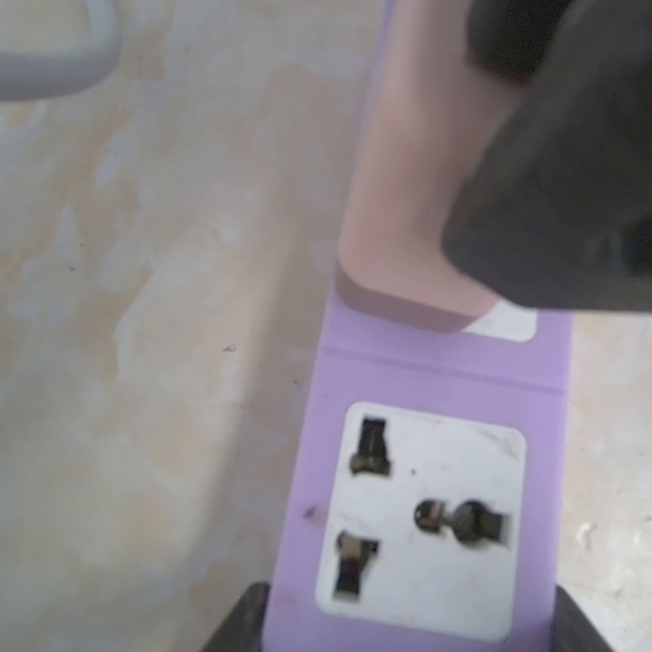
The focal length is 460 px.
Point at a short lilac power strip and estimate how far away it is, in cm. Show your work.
Position in the image: (409, 620)
Edges: (289, 500), (558, 527)
Size in pixels = √((558 - 289)² + (527 - 500)²) = 270 px
True size ≈ 4.3 cm
Depth = focal length · true size / size in pixels = 460 · 4.3 / 270 = 7.3 cm
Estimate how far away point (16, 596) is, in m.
0.093
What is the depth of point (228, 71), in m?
0.126
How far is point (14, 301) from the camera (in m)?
0.106
